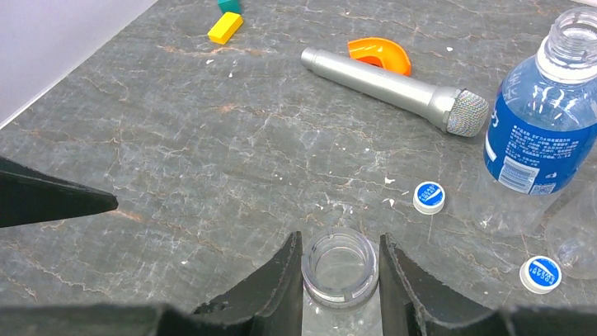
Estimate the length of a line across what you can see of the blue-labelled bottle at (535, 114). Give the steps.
Actual span ≈ 6.1 cm
Edge pixels: (497, 92), (591, 148)
Span in the image = sqrt((591 - 497)^2 + (148 - 92)^2) = 109 px
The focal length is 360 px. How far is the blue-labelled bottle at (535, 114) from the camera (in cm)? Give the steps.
Depth = focal length * actual span / span in the image = 360 * 6.1 / 109 = 20.1 cm
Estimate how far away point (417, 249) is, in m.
0.339
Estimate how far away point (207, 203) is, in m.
0.391
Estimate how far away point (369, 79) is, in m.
0.403
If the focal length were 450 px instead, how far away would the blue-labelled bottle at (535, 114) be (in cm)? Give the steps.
Depth = focal length * actual span / span in the image = 450 * 6.1 / 109 = 25.2 cm
